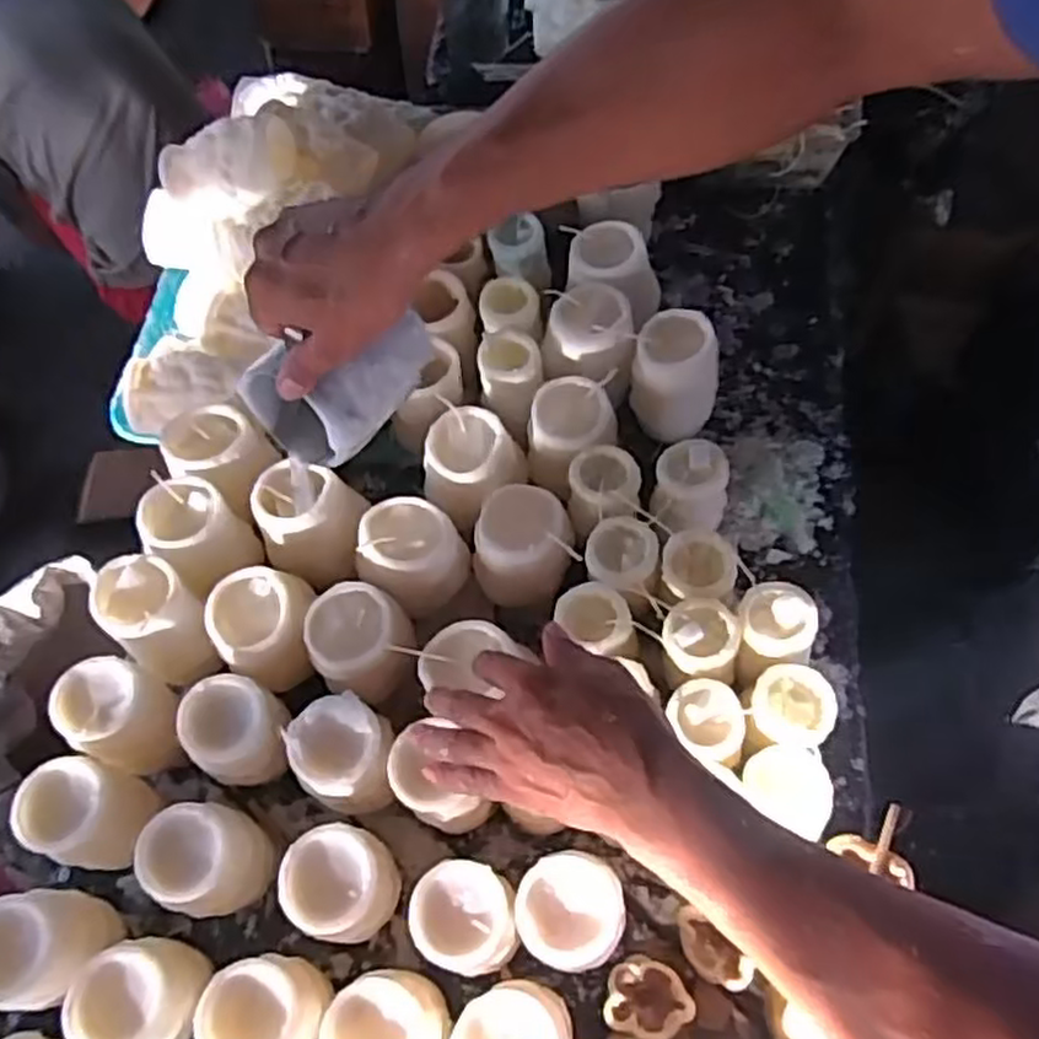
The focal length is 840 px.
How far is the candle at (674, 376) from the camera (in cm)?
69.6
